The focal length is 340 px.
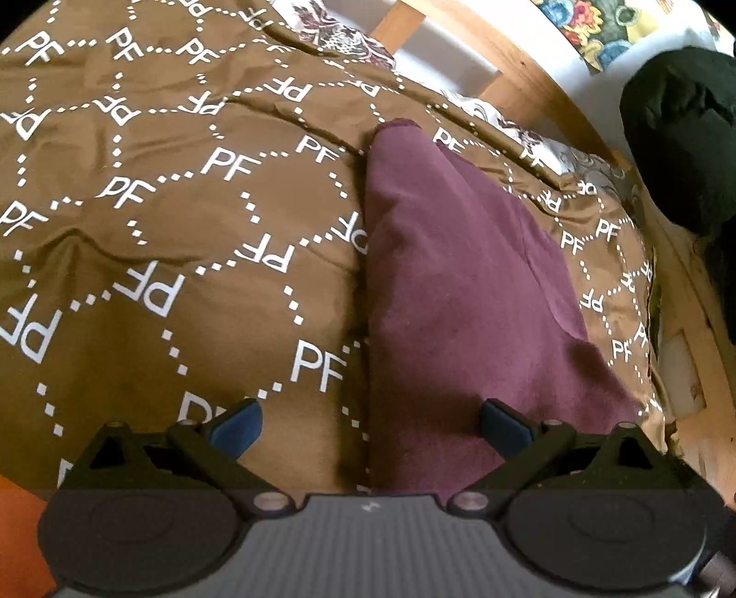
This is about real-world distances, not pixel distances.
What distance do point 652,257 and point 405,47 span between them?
47.7 centimetres

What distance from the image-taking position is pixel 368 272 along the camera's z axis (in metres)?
0.206

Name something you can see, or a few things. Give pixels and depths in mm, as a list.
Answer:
- maroon garment (460, 285): 181 mm
- brown lettered coverlet (193, 257): 163 mm

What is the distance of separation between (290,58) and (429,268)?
9.25 inches

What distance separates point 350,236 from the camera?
227 mm

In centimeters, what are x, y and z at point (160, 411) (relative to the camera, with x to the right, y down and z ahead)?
(-9.5, 4.2, 12.9)

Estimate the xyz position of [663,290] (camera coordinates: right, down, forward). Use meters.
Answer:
(0.503, -0.050, 0.425)

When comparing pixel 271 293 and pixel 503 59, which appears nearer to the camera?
pixel 271 293

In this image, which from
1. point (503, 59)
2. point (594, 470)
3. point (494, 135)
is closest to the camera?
point (594, 470)

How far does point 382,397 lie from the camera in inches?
6.45

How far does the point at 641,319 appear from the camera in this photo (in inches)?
13.44

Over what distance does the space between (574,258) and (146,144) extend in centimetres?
42.6

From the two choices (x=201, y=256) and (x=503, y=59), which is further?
(x=503, y=59)

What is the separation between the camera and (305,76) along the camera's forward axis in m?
0.230

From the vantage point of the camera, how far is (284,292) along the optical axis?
189mm

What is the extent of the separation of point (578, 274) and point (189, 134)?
1.334 ft

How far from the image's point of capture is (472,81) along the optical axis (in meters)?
0.418

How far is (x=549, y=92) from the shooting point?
39.9 cm
